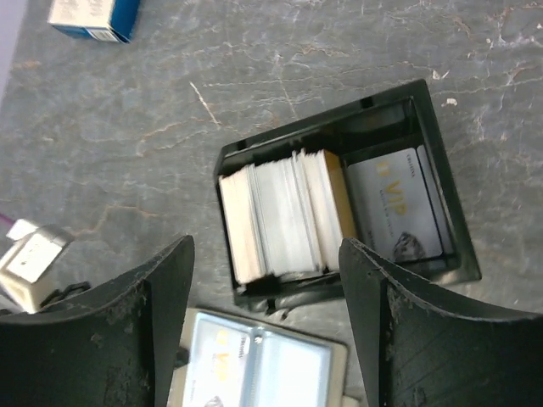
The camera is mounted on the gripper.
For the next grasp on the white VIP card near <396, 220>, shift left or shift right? Right.
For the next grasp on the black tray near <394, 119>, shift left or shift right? Right.
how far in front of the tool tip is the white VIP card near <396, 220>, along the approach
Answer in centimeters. Around 8 cm.
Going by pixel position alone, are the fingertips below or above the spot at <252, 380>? Above.
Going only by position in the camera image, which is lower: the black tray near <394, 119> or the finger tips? The finger tips.
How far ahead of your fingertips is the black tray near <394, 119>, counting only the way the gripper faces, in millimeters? Around 102 mm.
